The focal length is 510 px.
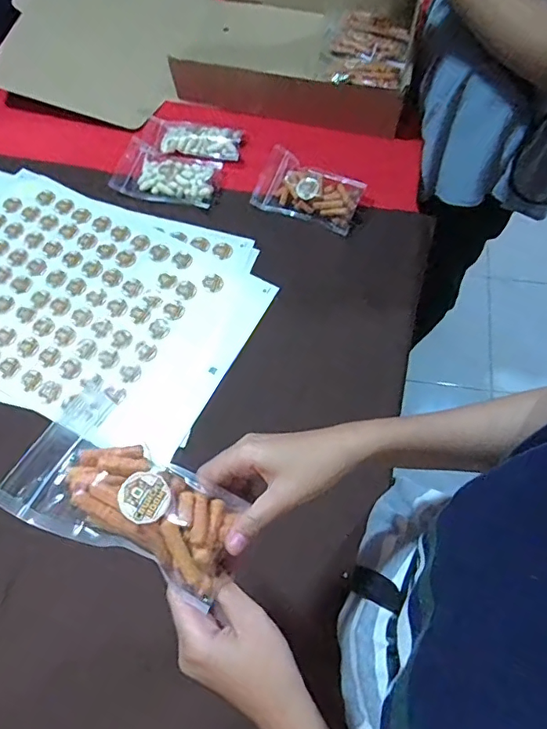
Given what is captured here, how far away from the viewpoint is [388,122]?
2.798ft

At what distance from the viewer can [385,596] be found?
0.442m

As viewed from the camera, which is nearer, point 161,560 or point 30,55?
point 161,560

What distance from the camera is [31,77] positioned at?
1021 mm

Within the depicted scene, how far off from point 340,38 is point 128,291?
0.618 meters

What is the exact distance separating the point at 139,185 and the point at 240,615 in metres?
0.679

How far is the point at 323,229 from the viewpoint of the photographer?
796mm

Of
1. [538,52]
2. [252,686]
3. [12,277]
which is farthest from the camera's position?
[12,277]

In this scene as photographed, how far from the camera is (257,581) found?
1.918ft

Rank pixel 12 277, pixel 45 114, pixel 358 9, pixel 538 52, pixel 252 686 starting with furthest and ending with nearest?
pixel 358 9 → pixel 45 114 → pixel 12 277 → pixel 538 52 → pixel 252 686

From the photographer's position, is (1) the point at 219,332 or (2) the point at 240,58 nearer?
(1) the point at 219,332

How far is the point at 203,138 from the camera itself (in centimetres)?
82.1

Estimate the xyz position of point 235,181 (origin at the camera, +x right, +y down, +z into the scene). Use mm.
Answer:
(-62, -301, 845)

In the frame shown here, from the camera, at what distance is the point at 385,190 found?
848mm

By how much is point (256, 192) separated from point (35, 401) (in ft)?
1.436

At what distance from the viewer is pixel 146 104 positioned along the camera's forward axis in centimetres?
105.3

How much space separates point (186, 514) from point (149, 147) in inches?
26.28

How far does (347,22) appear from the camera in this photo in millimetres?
951

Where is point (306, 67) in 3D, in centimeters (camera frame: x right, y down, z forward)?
(6.1, -54.9, 94.9)

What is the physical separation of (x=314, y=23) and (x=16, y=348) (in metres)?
0.789

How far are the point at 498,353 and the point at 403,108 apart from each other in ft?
3.678

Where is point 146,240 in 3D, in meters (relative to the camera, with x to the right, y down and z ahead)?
(-0.196, -0.191, 0.791)

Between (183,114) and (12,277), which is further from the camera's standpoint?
(183,114)
